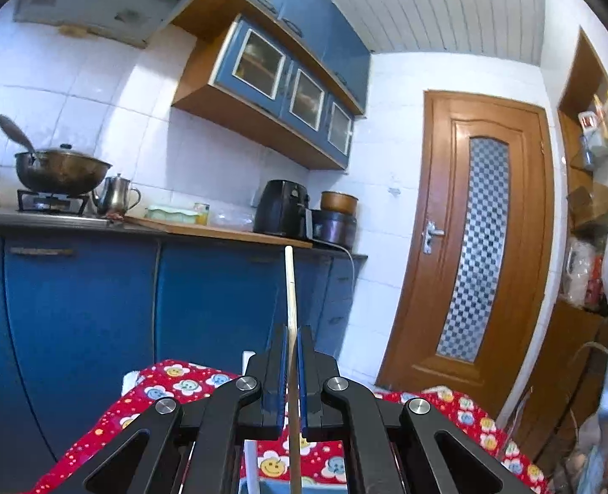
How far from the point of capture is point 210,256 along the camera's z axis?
0.664 metres

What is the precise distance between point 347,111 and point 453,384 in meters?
1.808

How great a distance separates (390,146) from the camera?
151.1 cm

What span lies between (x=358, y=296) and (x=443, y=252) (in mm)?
584

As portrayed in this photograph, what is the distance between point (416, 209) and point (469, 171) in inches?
16.17

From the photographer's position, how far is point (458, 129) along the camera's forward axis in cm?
125.9

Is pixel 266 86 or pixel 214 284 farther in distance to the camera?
pixel 266 86

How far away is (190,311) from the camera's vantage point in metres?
0.631

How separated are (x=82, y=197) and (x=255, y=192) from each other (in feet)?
3.215

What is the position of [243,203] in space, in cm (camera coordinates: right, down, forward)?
(-32.5, -23.5, 137.5)

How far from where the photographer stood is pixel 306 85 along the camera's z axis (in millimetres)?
1172

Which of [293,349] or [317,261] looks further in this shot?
[317,261]

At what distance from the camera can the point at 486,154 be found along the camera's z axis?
3.856 ft

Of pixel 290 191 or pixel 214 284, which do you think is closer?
pixel 214 284

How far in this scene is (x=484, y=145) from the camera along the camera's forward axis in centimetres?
117.9

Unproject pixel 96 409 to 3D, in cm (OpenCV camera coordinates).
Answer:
(-51.2, 39.3, 39.1)

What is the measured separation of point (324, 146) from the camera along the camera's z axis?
4.554 ft

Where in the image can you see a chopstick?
(288, 287)
